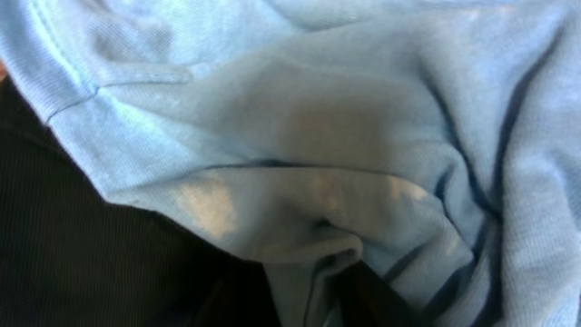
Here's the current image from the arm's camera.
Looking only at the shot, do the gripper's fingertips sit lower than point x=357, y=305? No.
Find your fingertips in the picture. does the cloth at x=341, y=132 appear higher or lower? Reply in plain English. The cloth at x=341, y=132 is higher in the picture.
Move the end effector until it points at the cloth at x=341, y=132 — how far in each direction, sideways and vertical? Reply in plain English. 1.4 cm to the right and 4.6 cm up should do it.
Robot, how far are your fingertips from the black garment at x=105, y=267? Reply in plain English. approx 5.7 cm
